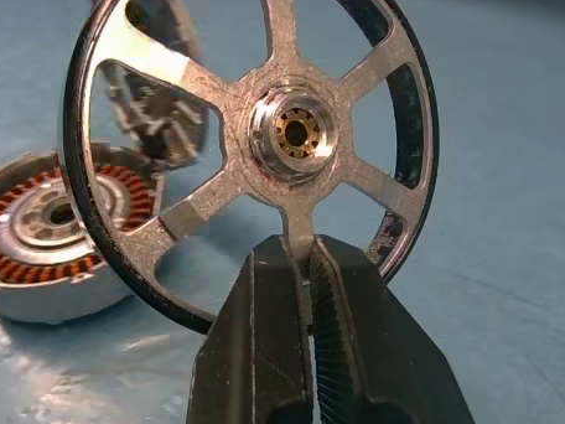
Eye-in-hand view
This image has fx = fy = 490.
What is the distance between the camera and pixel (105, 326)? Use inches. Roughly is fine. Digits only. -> 8
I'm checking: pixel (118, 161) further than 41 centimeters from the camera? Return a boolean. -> False
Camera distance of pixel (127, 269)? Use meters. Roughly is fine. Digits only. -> 0.09
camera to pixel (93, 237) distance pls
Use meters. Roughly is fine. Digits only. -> 0.09
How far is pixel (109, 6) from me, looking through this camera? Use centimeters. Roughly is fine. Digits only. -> 8
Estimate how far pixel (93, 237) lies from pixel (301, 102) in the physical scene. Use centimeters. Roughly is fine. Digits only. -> 5
